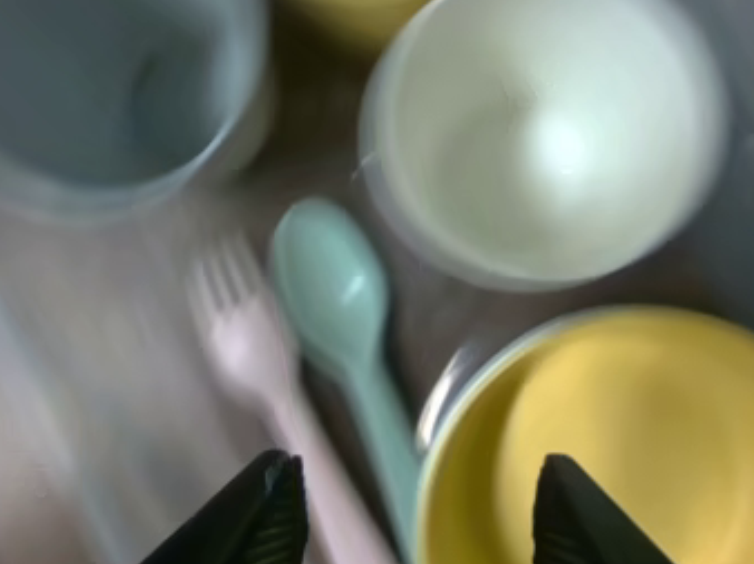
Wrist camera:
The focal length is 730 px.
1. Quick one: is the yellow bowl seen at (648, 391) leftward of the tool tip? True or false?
False
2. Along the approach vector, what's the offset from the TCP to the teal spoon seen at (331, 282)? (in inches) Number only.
6.0
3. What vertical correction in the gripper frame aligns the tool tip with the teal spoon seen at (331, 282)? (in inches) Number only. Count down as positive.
1.8
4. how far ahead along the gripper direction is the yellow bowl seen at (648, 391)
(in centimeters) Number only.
11.9
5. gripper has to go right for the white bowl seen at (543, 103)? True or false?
True
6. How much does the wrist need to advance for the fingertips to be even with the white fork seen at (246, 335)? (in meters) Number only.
0.145
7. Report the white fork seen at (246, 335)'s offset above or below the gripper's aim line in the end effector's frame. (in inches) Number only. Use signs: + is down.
2.4
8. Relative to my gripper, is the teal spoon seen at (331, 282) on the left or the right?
left
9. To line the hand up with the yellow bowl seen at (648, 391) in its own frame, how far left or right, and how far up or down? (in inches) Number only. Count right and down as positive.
[2.9, 2.6]
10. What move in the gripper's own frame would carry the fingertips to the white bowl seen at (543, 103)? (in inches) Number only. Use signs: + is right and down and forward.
[1.3, -1.1, 4.2]
